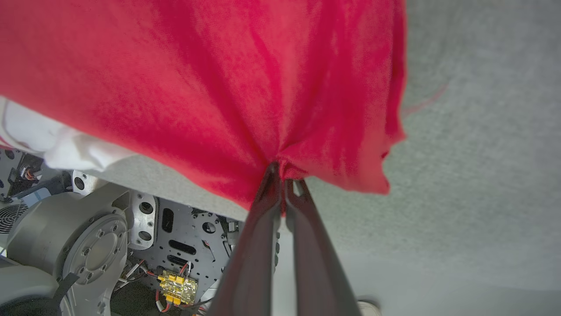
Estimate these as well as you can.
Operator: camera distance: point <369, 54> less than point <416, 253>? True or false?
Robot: true
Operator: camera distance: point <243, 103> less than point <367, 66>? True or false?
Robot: false
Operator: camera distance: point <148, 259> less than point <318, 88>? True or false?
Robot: false
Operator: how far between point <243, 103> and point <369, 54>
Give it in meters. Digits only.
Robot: 0.052
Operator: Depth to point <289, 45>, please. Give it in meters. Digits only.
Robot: 0.075
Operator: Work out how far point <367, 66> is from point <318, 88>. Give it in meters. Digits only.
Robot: 0.018
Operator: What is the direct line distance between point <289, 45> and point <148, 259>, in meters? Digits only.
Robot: 0.537
